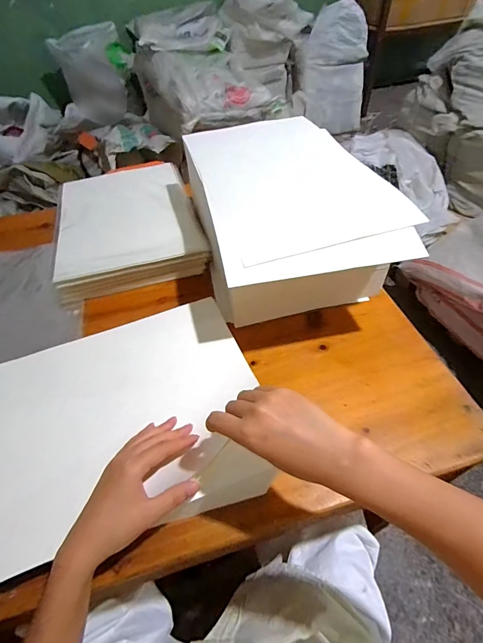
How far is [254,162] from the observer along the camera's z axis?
0.62 metres

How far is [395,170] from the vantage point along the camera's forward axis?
1.65 metres

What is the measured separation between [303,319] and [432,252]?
3.237 feet

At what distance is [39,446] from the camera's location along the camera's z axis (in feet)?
1.45

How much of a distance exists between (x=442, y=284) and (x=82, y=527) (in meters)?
1.34

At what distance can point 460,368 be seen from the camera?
4.541ft

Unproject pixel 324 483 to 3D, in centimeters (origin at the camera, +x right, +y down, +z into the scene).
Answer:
(6.6, 12.8, 29.9)

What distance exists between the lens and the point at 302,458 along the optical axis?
30.1cm

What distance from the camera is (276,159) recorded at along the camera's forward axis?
63.0 centimetres

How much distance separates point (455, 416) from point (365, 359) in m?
0.13

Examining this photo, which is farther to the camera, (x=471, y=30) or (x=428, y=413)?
(x=471, y=30)

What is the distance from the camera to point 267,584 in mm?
567

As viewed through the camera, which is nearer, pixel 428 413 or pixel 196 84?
pixel 428 413

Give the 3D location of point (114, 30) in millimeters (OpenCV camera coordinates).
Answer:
(-760, -1745, 1925)

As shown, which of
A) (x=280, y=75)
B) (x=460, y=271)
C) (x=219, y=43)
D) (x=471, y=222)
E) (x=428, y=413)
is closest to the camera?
(x=428, y=413)

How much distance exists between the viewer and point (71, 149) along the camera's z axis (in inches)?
72.85

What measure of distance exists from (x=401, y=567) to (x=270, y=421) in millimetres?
1000

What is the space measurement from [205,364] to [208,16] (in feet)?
6.98

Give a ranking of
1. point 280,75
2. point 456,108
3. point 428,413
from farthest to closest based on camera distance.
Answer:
point 280,75 → point 456,108 → point 428,413

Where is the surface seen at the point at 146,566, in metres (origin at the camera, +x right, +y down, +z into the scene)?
(-0.104, 0.261, 0.399)

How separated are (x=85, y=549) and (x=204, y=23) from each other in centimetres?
229.1

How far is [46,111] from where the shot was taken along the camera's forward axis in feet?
5.98

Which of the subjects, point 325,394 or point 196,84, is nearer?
point 325,394
